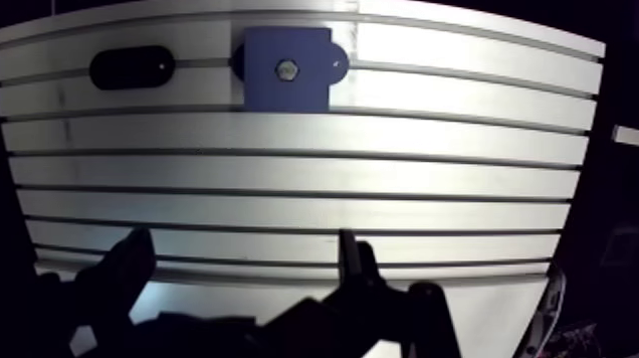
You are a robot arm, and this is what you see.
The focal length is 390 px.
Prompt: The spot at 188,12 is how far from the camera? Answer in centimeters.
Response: 35.7 cm

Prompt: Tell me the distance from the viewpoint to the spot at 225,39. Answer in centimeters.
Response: 37.2 cm

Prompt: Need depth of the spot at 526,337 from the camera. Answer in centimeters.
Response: 55.9 cm

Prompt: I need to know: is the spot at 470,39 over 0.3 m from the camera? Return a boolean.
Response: true

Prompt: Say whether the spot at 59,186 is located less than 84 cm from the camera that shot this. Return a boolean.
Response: true

